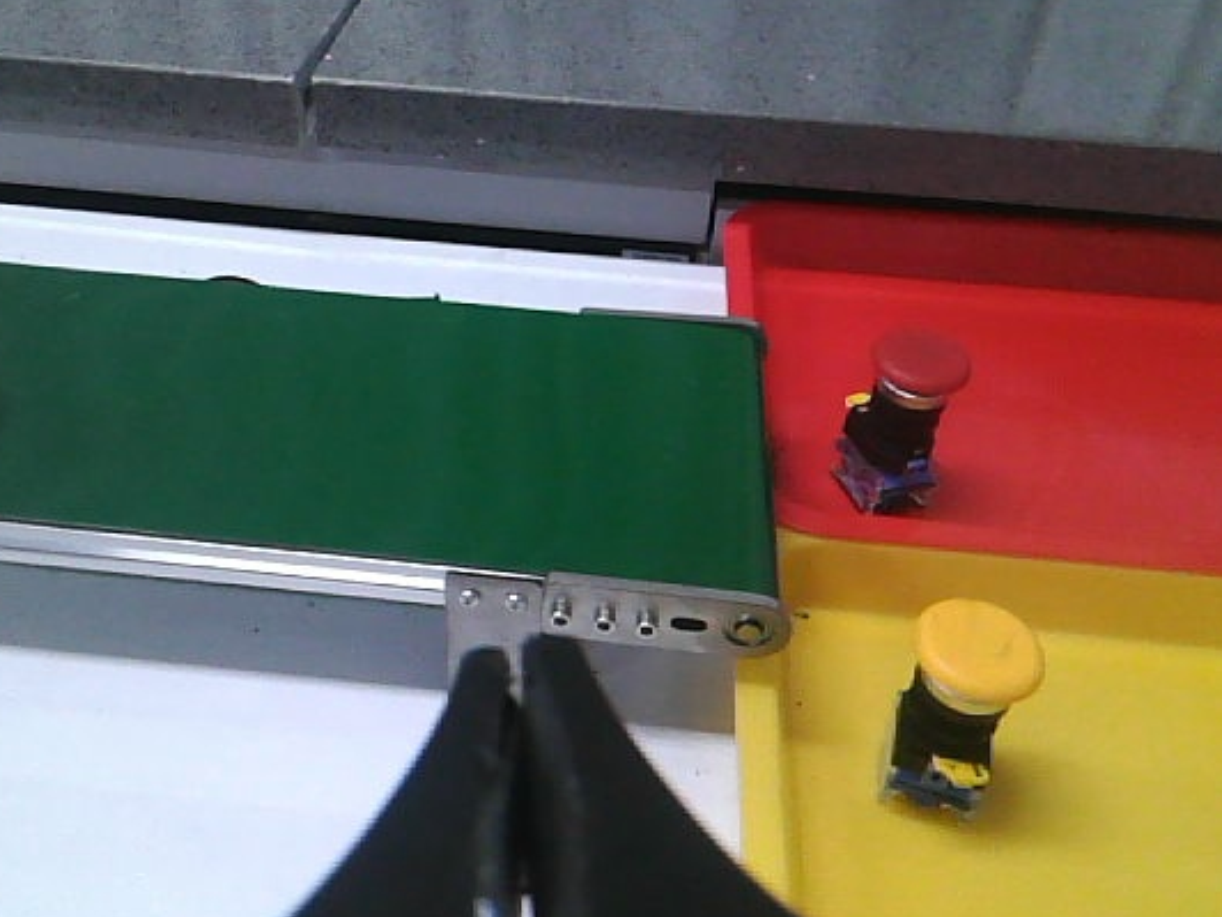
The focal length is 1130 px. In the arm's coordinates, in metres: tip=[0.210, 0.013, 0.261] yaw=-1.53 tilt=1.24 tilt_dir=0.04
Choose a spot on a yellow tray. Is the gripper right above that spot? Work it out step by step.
Yellow tray: pixel (1138, 821)
Where the gripper would land: below the picture
Offset right in the picture ≈ 0.201 m
Offset up in the picture ≈ 0.141 m
Picture right, in the arm's axes = (cos(yaw), sin(yaw)) = (cos(-1.53), sin(-1.53)) = (0.041, -0.999)
Picture up, in the arm's axes = (-sin(yaw), cos(yaw)) = (0.999, 0.041)
Move = offset right × picture right + offset up × picture up = 0.201 × (0.041, -0.999) + 0.141 × (0.999, 0.041) = (0.149, -0.195) m
New position = tip + move = (0.210, 0.013) + (0.149, -0.195) = (0.359, -0.182) m
Length of the move = √(0.149² + (-0.195)²) = 0.245 m
Lined up (within 0.02 m)? 0.245 ≥ 0.02, so no
